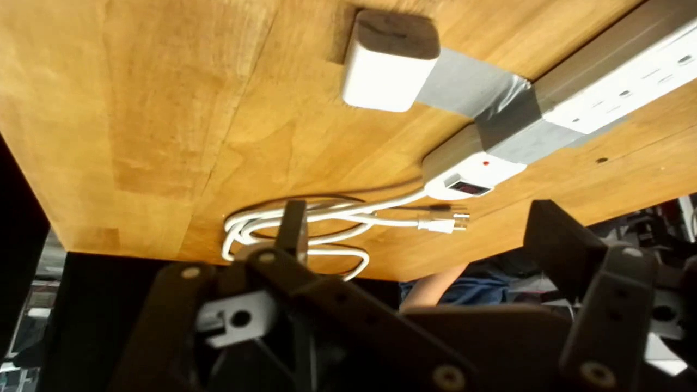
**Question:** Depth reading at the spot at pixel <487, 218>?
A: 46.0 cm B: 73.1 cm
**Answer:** A

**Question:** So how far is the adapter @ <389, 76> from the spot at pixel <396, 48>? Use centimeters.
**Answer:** 1.5 cm.

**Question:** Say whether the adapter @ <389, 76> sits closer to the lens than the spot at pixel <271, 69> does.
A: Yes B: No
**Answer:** A

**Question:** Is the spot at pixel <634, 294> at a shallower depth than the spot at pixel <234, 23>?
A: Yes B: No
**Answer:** A

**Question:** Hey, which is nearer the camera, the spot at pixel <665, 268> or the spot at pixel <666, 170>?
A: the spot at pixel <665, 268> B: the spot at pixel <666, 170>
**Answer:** A

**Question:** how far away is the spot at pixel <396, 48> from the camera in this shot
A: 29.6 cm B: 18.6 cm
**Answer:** B

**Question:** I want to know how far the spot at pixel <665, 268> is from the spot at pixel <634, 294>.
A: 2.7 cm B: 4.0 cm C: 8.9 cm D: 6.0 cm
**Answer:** B

